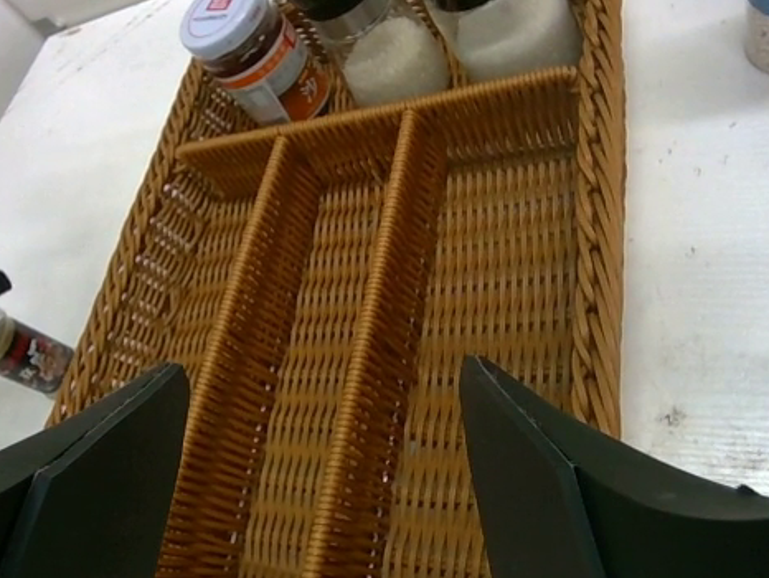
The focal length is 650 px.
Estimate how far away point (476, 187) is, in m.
0.362
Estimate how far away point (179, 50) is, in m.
0.623
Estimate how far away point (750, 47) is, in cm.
31.8
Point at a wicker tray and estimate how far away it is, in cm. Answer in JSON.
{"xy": [320, 263], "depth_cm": 39.1}
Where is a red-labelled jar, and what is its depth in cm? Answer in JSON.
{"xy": [236, 32], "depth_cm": 38.7}
